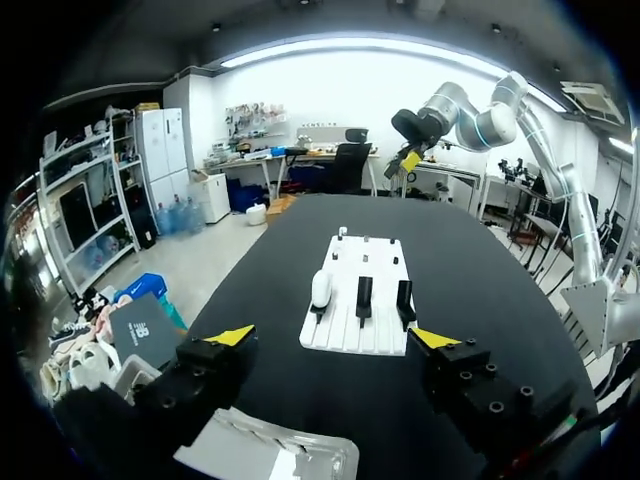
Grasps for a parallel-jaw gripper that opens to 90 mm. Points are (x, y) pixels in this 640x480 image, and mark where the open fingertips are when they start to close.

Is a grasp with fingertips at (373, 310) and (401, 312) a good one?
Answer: No

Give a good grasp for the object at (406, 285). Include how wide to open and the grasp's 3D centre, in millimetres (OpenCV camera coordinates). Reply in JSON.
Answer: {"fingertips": [[391, 309], [417, 310]], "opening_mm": 40, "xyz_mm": [100, 84, 284]}

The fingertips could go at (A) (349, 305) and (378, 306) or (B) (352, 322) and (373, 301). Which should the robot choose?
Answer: A

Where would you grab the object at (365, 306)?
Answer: [[348, 305], [377, 307]]

